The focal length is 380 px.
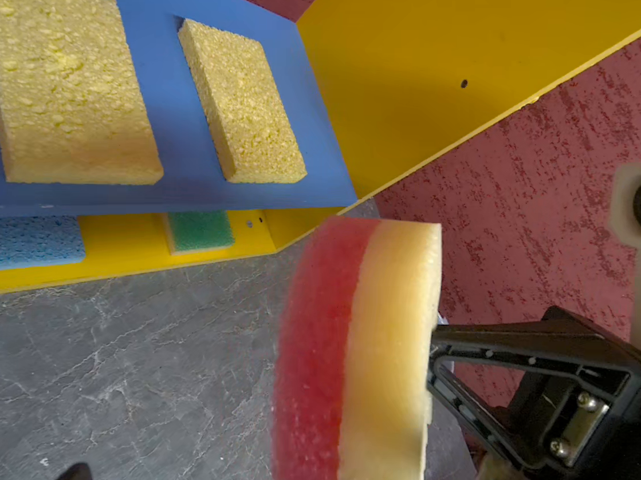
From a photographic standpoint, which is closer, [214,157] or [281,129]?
[214,157]

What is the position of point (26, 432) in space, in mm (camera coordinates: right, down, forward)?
(-210, 128, 251)

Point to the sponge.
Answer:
[360, 384]

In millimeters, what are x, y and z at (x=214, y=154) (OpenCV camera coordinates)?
(-78, -58, 279)

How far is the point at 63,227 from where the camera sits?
0.966 feet

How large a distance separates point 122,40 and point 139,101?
4.0 cm

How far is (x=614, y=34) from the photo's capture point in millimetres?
269

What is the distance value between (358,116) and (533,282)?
41.9cm

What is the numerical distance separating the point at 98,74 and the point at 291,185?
6.29 inches

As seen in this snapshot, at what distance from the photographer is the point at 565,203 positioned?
599mm

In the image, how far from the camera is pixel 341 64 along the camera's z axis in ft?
1.314

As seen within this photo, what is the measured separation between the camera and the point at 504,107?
31.1 cm

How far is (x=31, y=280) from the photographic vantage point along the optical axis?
10.93 inches

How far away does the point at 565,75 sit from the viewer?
286 millimetres

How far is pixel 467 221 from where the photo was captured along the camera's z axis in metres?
0.687

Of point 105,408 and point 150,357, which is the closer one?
point 105,408

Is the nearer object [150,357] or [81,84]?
[81,84]

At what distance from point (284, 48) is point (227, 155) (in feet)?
0.589
